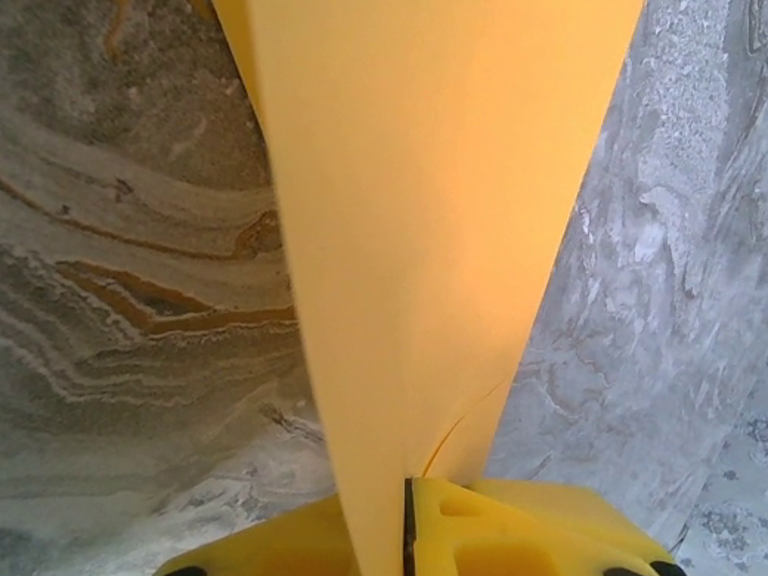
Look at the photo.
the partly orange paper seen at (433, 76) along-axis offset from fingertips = 3 centimeters
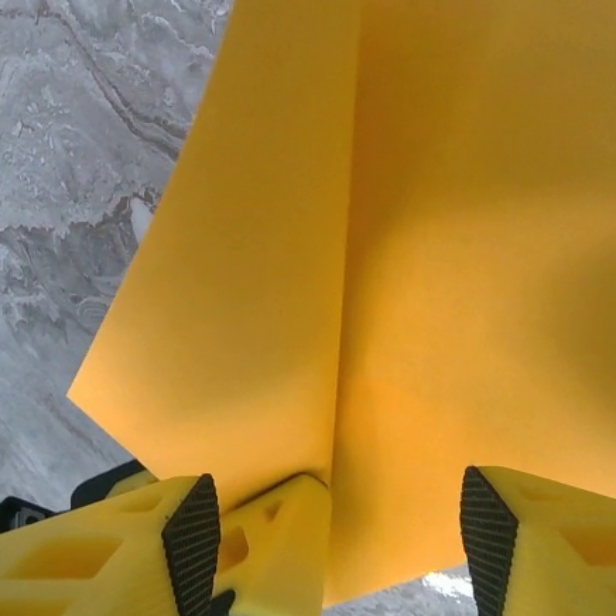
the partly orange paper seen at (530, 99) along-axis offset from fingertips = 4 centimeters
